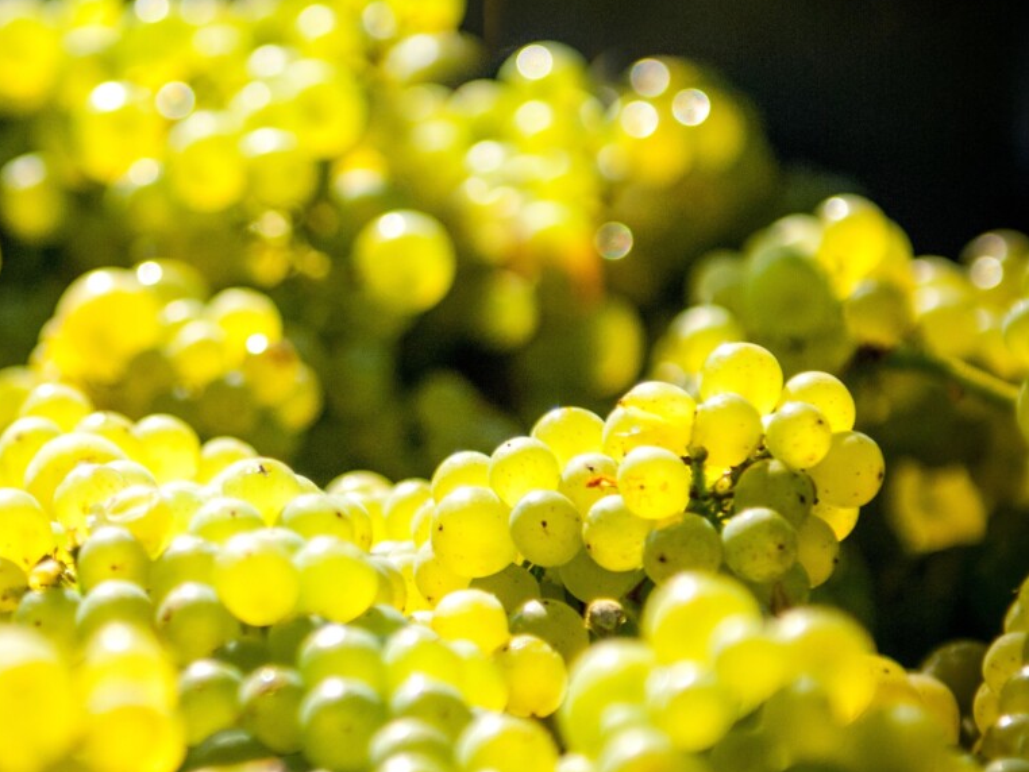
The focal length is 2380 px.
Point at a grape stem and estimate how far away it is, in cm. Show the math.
Pixel: (954, 373)
Opposite edges: (889, 351), (1014, 396)
Apparent size = √((1014 - 889)² + (396 - 351)²) = 133 px
Actual size ≈ 2.1 cm
Depth = focal length × actual size / apparent size = 2380 × 2.1 / 133 = 37.6 cm
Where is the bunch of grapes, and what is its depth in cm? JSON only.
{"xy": [365, 177], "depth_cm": 43.4}
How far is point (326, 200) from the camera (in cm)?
44.2
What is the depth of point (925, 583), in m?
0.391
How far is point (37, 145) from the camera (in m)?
0.463
